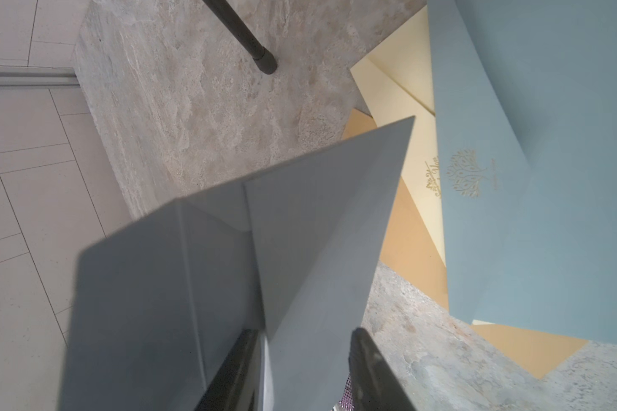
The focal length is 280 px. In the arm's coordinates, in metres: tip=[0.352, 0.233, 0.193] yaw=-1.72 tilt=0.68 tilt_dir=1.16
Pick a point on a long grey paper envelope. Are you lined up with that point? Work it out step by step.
Long grey paper envelope: at (572, 23)
Spot straight below the gripper: (438, 191)
Offset right in the picture ≈ 0.057 m
Offset up in the picture ≈ 0.107 m
Picture right, in the arm's axes = (cos(yaw), sin(yaw)) = (cos(-1.72), sin(-1.72)) = (-0.149, -0.989)
Picture up, in the arm's axes = (-sin(yaw), cos(yaw)) = (0.989, -0.149)
Move = offset right × picture right + offset up × picture up = 0.057 × (-0.149, -0.989) + 0.107 × (0.989, -0.149) = (0.097, -0.072) m
Goal = tip + move = (0.352, 0.233) + (0.097, -0.072) = (0.449, 0.161) m
Length of the move = √(0.097² + (-0.072)²) = 0.121 m
Lined up (within 0.02 m)? 0.121 ≥ 0.02, so no
